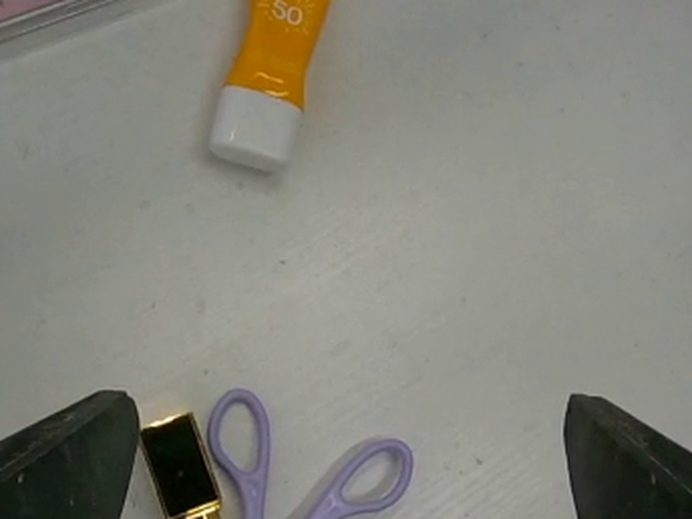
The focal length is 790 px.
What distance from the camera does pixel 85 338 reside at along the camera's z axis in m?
0.32

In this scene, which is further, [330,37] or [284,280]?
[330,37]

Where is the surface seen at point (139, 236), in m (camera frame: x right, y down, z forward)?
(-0.086, -0.009, 0.336)

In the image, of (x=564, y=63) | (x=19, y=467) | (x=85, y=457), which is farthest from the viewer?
(x=564, y=63)

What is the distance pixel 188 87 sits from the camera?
357 millimetres

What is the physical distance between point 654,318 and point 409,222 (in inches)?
5.03

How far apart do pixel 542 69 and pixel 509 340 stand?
138mm

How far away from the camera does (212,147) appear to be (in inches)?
13.16

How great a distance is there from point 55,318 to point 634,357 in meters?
0.26

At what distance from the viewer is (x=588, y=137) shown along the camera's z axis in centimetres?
39.0

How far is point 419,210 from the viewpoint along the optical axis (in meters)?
0.36

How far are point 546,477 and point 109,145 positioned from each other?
0.782 feet

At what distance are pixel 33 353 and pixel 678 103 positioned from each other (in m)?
0.33

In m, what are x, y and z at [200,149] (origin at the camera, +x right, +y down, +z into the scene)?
(-0.063, -0.047, 0.351)

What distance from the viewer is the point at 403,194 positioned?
363mm

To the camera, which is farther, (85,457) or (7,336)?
(7,336)

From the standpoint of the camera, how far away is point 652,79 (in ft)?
1.33

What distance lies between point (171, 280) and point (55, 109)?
0.09 m

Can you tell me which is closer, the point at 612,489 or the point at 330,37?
the point at 612,489

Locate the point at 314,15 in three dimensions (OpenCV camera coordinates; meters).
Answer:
(-0.013, -0.108, 0.359)

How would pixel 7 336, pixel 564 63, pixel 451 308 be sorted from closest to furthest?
pixel 7 336 < pixel 451 308 < pixel 564 63

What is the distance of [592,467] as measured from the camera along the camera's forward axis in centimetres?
12.8

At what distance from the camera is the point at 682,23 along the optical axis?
418 mm
